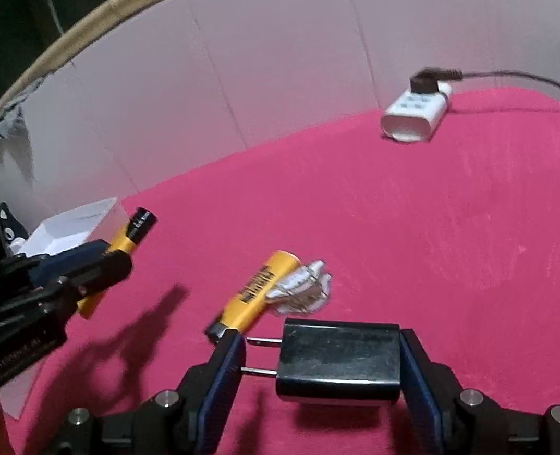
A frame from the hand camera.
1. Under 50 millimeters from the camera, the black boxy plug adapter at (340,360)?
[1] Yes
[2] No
2
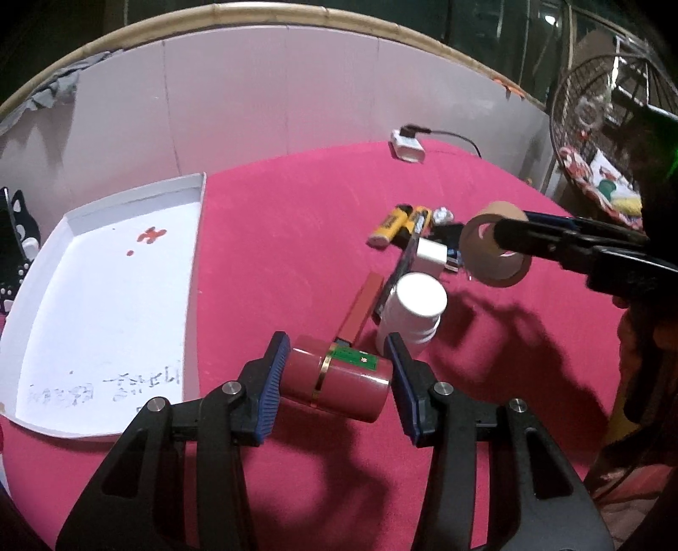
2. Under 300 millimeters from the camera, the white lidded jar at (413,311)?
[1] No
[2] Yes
2
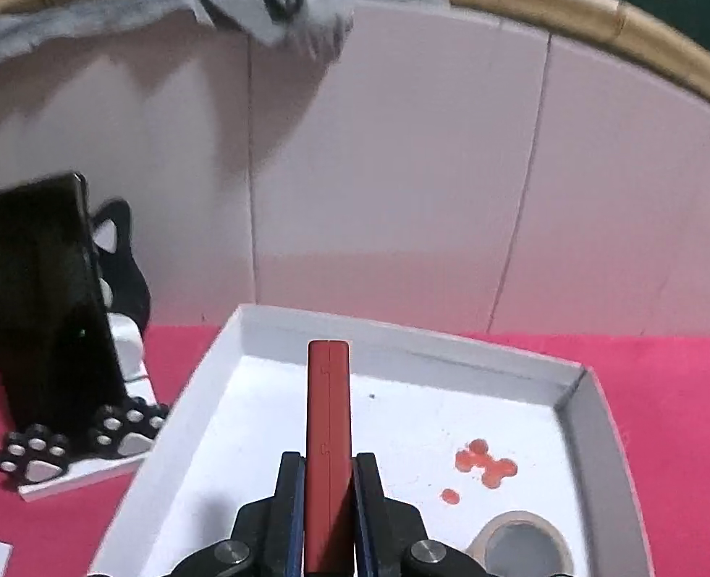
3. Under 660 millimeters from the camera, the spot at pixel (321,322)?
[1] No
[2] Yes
2
